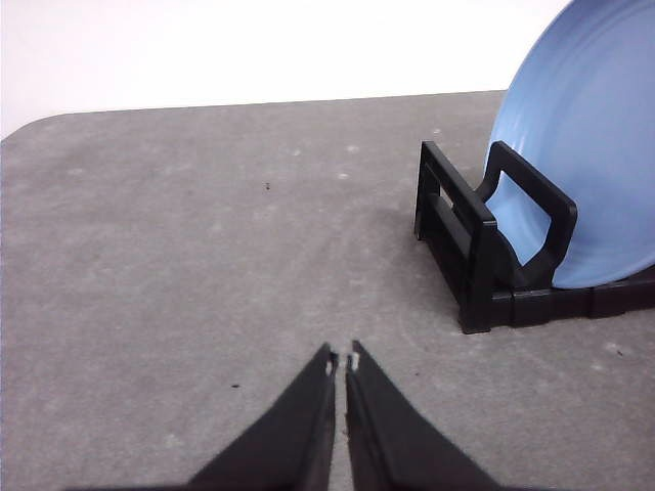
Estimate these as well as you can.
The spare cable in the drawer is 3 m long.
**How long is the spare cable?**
The spare cable is 3 m long.

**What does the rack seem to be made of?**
Black plastic

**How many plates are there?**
One

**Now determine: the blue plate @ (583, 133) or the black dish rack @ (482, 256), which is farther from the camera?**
The blue plate

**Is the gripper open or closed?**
Nearly closed

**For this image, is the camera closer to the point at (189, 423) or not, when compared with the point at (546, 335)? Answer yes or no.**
Yes

